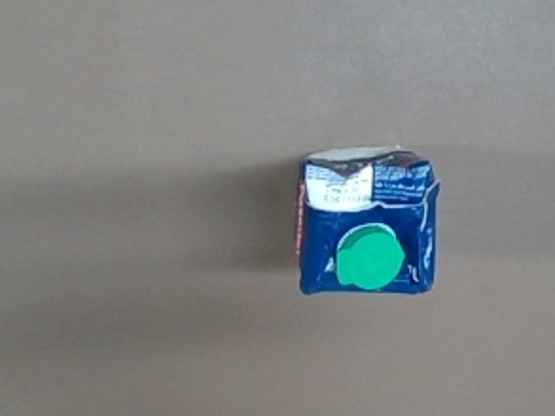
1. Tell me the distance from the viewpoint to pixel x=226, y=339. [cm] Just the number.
58.4
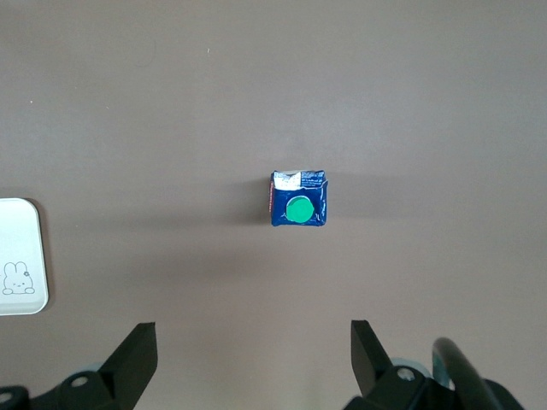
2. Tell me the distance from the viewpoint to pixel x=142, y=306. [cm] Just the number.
63.0
